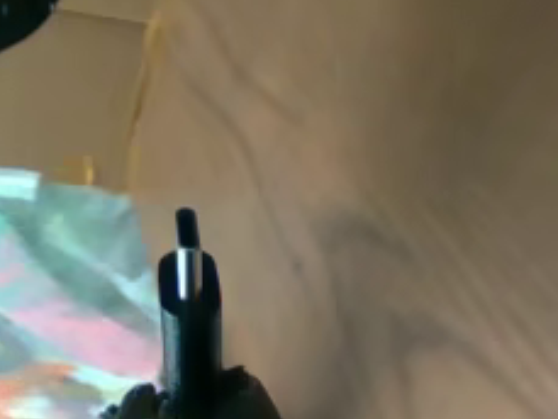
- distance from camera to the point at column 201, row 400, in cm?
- roughly 9.0cm
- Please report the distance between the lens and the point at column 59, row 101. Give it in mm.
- roughly 884mm
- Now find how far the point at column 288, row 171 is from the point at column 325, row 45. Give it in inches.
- roughly 3.3in
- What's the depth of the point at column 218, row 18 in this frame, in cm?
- roughly 66.4cm
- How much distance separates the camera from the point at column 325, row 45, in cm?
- roughly 46.9cm
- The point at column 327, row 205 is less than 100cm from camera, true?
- yes
